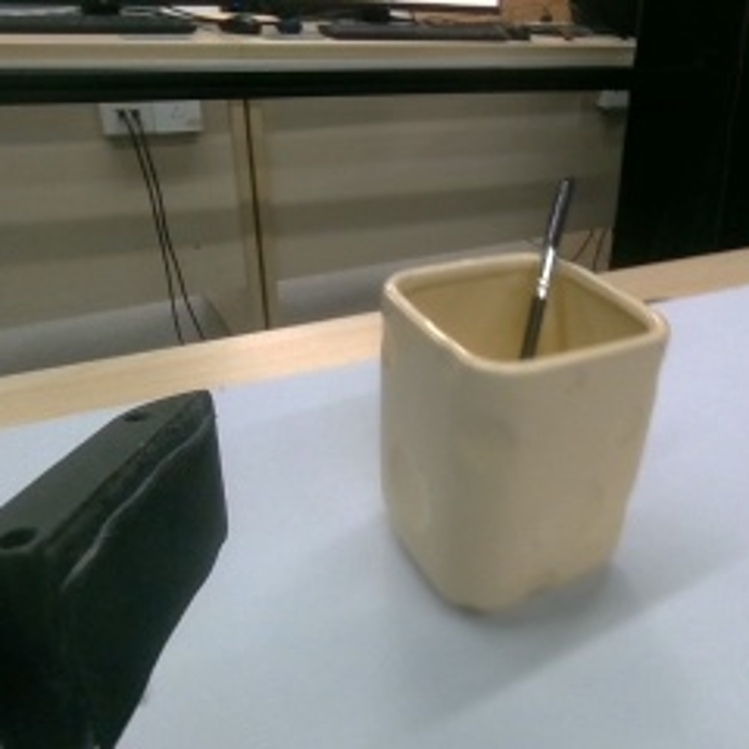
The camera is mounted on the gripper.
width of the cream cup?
Around 95 millimetres across.
